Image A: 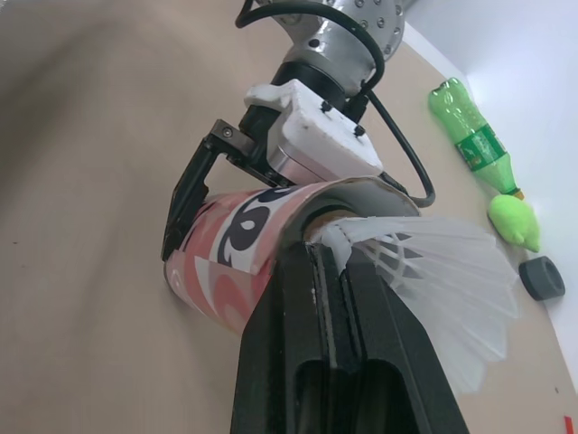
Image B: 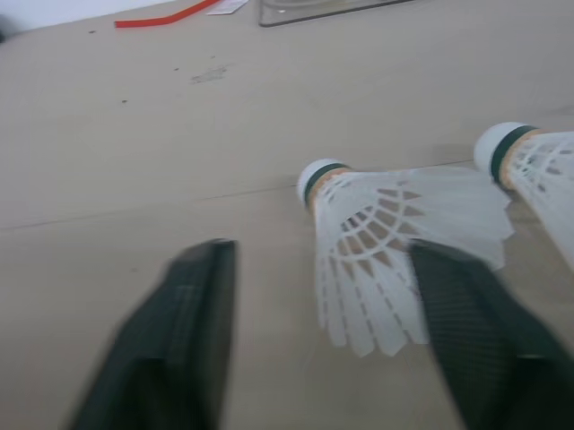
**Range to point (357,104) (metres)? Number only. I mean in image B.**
0.203

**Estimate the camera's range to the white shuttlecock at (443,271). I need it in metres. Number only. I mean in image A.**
0.111

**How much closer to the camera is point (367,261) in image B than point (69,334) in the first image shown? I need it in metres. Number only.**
0.045

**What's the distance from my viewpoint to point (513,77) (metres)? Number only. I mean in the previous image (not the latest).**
0.766

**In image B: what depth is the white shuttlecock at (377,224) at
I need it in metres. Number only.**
0.140

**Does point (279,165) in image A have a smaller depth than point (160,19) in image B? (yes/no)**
Yes.

